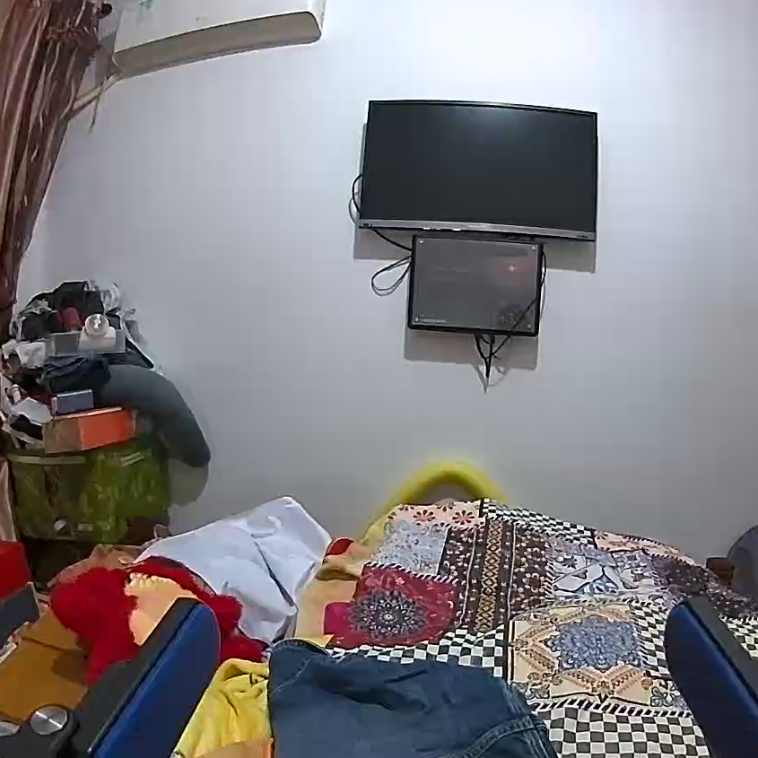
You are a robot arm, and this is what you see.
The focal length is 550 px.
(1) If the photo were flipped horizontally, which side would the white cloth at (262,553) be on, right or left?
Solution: Right
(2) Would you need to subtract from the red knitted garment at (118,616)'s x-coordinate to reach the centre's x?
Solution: No
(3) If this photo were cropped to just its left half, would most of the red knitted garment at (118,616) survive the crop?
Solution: Yes
